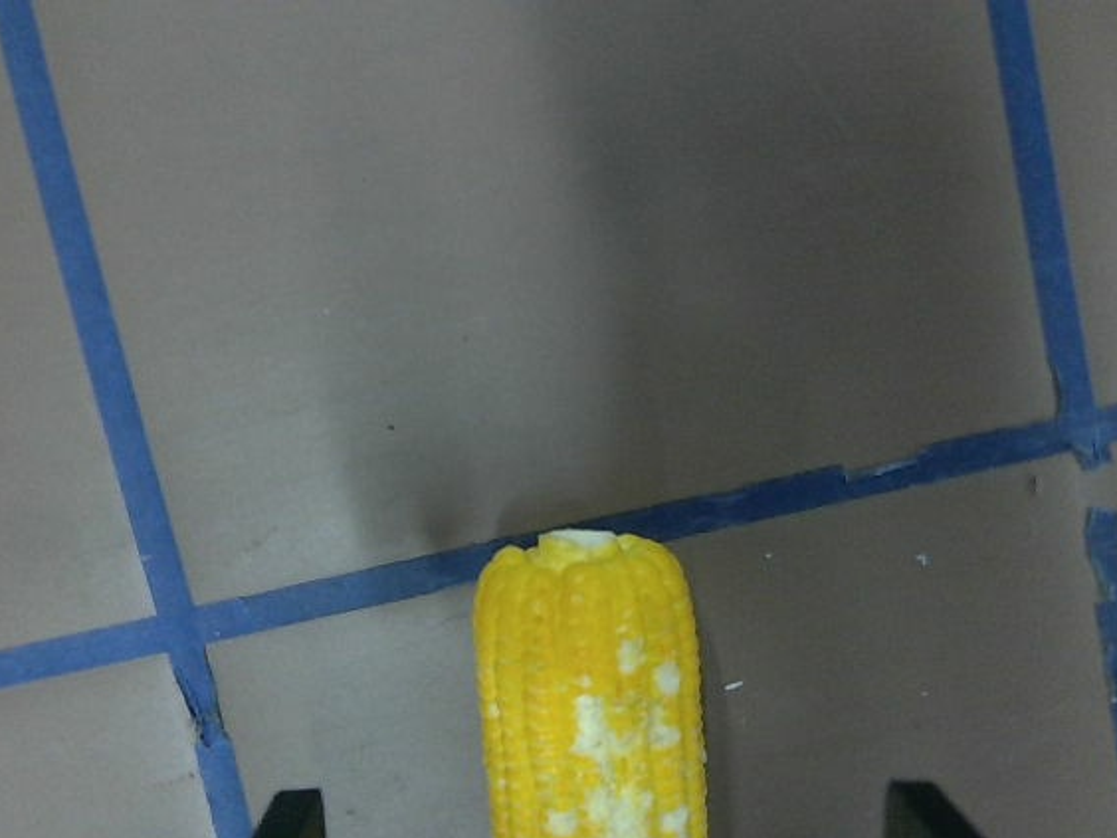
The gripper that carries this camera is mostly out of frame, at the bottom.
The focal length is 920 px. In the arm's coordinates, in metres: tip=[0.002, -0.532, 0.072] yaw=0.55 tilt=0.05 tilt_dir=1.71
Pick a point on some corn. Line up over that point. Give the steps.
Corn: at (589, 682)
Where the gripper would land: (584, 746)
Offset right in the image ≈ 0.001 m
Offset up in the image ≈ 0.013 m
Image right, in the arm's axes = (cos(yaw), sin(yaw)) = (cos(0.55), sin(0.55)) = (0.853, 0.523)
Image up, in the arm's axes = (-sin(yaw), cos(yaw)) = (-0.523, 0.853)
Move = offset right * image right + offset up * image up = 0.001 * (0.853, 0.523) + 0.013 * (-0.523, 0.853) = (-0.006, 0.012) m
Goal = tip + move = (0.002, -0.532) + (-0.006, 0.012) = (-0.004, -0.520) m
Length of the move = sqrt((-0.006)^2 + 0.012^2) = 0.013 m
Lined up before moving (within 0.02 m)? 0.013 < 0.02, so yes
